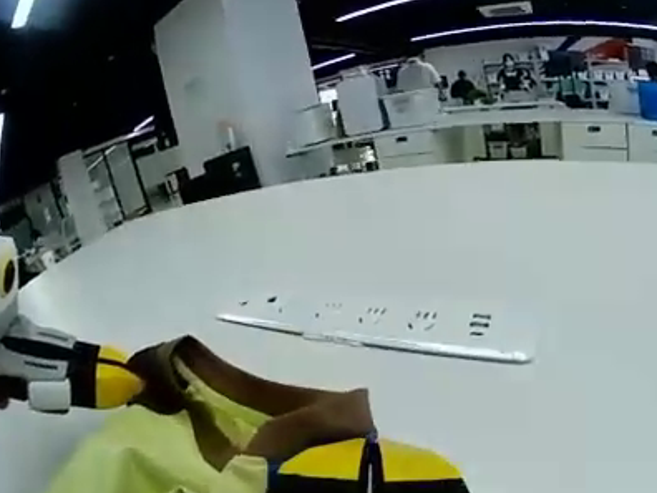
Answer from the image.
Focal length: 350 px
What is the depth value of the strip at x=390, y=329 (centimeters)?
25.2 cm
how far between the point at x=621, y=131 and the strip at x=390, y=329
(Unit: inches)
76.0 in
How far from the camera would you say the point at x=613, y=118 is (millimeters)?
1398 mm
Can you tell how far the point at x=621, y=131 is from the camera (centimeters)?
129.2 cm
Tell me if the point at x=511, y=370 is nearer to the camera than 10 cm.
Nope
